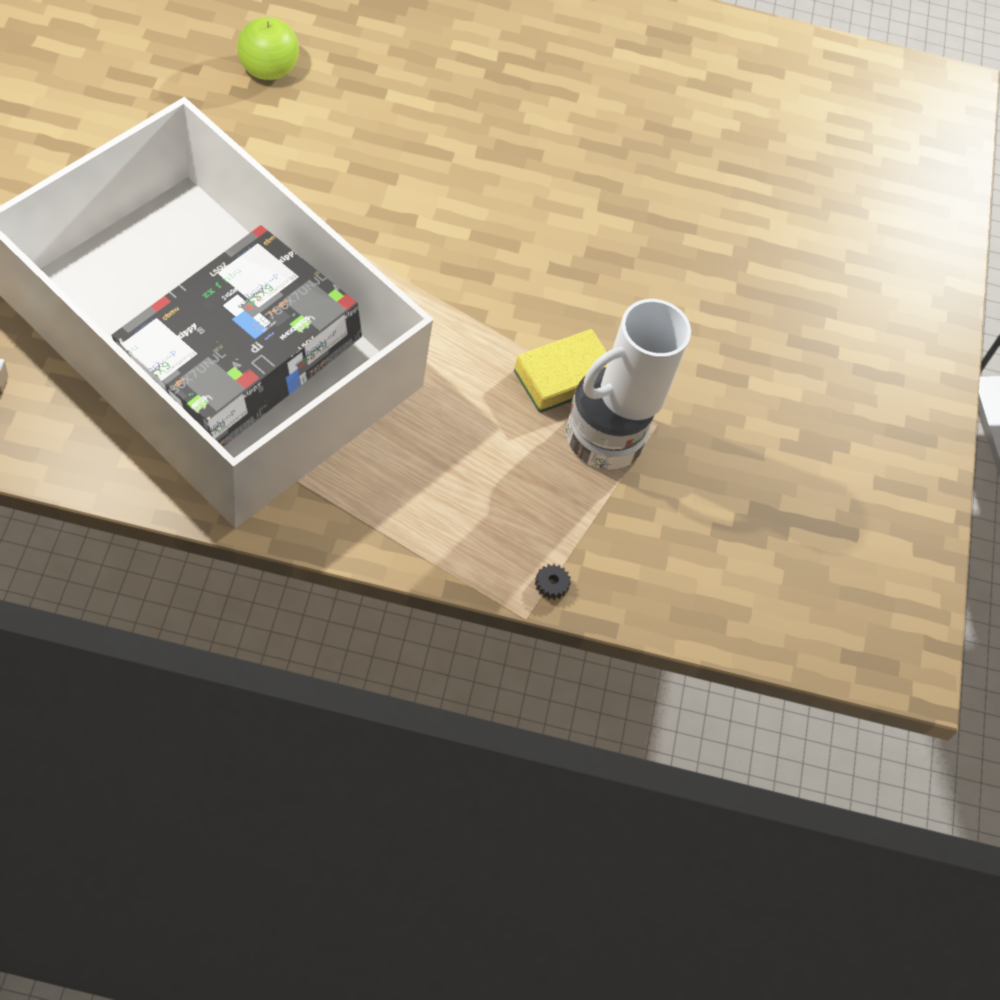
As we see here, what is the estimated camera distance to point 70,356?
163.3 centimetres

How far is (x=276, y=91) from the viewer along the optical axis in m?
1.876

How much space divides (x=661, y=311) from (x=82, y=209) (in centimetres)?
62.4

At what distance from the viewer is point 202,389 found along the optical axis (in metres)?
1.556

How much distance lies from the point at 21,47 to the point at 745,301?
2.925ft

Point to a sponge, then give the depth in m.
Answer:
(557, 369), 1.692 m

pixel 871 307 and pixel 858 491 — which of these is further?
pixel 871 307

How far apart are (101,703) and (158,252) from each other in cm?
74.6

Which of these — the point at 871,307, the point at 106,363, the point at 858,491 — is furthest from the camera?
the point at 871,307

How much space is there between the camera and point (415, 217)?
180.8 centimetres

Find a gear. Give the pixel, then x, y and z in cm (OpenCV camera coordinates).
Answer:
[552,575], at (5.2, 7.5, 158.9)

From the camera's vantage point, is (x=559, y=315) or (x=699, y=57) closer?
(x=559, y=315)

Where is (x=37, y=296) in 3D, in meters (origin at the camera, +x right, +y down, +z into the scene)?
(-0.463, -0.204, 1.595)

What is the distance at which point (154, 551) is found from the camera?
2.280 meters

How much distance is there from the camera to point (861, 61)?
2028 millimetres

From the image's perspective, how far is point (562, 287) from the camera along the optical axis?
1.785 m

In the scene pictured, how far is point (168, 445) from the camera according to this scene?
1577mm

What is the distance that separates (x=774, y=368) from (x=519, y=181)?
371 millimetres

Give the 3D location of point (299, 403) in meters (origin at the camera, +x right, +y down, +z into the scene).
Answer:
(-0.209, -0.101, 1.659)
